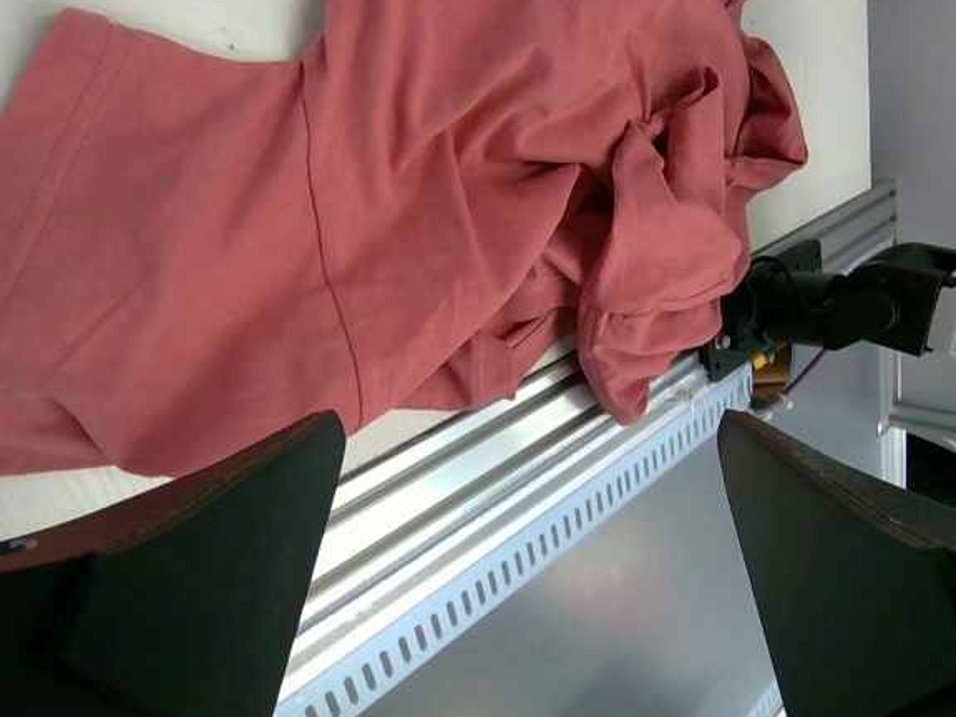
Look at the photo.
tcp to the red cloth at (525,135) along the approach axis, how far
21.7 cm

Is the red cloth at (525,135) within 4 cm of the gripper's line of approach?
No

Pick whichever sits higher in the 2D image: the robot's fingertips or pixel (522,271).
Pixel (522,271)

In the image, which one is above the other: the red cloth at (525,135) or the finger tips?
The red cloth at (525,135)

